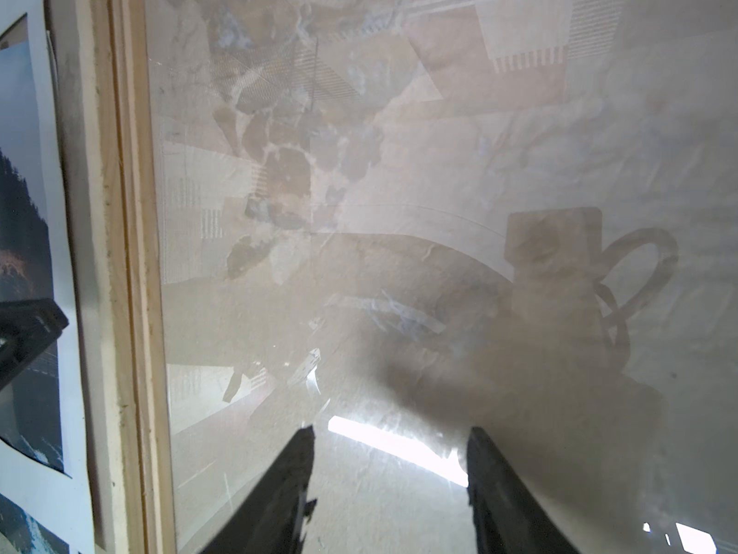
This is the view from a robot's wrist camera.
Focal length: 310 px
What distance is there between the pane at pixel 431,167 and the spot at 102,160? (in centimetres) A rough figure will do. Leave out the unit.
16
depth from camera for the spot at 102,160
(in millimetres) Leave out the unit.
159
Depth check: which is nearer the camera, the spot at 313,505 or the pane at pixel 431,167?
pane at pixel 431,167
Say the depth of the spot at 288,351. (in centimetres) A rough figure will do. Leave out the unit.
14
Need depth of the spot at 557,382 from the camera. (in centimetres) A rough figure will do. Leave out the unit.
9
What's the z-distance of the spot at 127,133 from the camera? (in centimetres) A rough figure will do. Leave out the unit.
17
